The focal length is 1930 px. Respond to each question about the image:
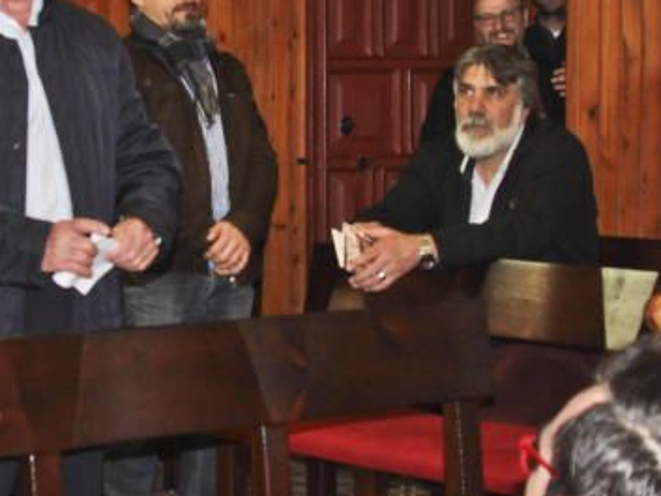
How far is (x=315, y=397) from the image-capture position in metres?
3.78

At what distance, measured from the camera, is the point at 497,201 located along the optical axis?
5.39 meters

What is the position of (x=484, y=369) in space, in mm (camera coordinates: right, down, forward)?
(323, 256, 4075)

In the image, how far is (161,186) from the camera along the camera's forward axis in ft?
12.7

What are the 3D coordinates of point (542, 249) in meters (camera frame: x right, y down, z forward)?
(0.57, 0.01, 5.24)

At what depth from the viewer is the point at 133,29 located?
5.45 m

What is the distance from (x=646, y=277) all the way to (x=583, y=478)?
2.81 metres

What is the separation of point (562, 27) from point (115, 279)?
5519 millimetres

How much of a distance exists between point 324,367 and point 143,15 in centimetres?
192

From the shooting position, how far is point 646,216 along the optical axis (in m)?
7.66

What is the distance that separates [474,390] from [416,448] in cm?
46

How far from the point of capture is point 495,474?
175 inches

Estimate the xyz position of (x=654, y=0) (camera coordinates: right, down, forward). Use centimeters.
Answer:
(127, -97, 764)

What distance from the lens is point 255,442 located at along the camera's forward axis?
380 cm

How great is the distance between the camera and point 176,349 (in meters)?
3.56

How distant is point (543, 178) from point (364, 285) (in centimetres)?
58

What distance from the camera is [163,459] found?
6.62 m

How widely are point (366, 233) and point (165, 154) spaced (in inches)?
52.0
